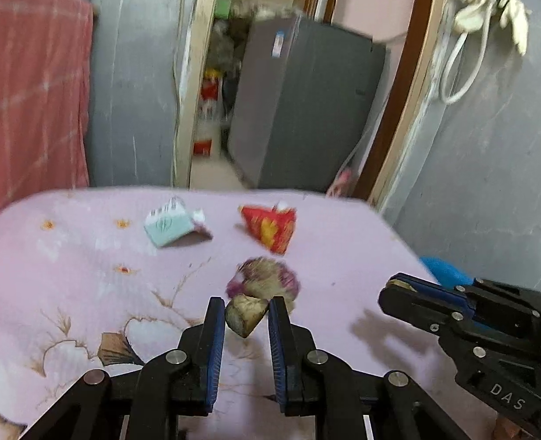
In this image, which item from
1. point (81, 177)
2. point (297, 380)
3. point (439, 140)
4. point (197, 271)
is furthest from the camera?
point (439, 140)

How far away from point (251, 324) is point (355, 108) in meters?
1.211

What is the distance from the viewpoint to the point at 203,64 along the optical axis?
1.754 ft

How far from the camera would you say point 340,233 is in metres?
0.263

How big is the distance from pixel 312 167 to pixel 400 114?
1.678 feet

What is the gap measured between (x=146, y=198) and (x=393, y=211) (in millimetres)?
980

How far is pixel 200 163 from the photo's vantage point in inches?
57.68

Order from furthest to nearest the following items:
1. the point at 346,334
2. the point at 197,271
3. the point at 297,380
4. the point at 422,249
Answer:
the point at 422,249 → the point at 197,271 → the point at 346,334 → the point at 297,380

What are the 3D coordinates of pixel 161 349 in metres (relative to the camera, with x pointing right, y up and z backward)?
(-0.057, -0.068, -0.122)

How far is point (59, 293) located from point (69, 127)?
368 millimetres

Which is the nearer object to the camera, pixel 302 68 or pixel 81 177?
pixel 81 177

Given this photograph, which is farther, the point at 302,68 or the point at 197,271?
the point at 302,68

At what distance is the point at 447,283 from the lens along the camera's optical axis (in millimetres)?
446

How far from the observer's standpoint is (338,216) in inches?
11.54

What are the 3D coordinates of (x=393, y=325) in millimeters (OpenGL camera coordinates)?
(93, -76, -175)

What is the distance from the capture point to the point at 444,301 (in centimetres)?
12.3

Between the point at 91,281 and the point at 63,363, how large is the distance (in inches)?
2.38

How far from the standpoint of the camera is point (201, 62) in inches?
20.52

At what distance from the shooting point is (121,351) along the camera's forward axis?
114 mm

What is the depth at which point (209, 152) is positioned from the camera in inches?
60.65

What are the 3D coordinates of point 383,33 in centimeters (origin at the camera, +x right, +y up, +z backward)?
(57.6, 91.6, -100.5)

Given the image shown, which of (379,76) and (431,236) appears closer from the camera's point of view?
(431,236)

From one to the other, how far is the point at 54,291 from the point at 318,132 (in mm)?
1152
